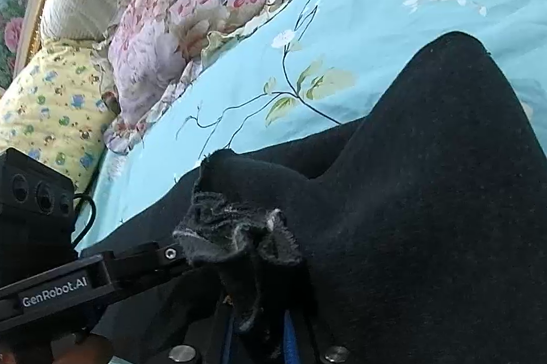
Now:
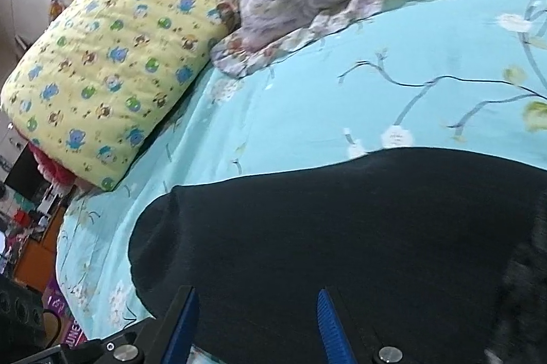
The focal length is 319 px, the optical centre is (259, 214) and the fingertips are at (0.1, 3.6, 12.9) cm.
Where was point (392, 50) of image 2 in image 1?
[204, 100]
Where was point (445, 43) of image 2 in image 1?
[233, 81]
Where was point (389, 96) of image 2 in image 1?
[198, 138]
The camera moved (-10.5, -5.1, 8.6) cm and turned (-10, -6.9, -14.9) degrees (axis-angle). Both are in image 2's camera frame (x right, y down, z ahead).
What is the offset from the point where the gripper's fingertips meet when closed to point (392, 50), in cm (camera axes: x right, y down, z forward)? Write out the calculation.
Match in image 1: (204, 100)
Lens distortion: too large to triangulate
Estimated depth: about 25.5 cm
Right of the camera: about 12.7 cm
Down from the camera: about -15.7 cm
From the fingertips = (right, down, depth) - fingertips = (12.7, -15.7, 25.5) - (0.1, 3.6, 12.9) = (12.6, -19.3, 12.6) cm
Between the fingers? no
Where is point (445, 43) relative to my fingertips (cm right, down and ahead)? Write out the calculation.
Match in image 1: (233, 81)
Lens distortion: too large to triangulate
Estimated depth: about 21.1 cm
Right of the camera: about 16.1 cm
Down from the camera: about -14.8 cm
From the fingertips = (right, down, depth) - fingertips = (16.1, -14.8, 21.1) - (0.1, 3.6, 12.9) = (16.0, -18.4, 8.2) cm
Between the fingers? no
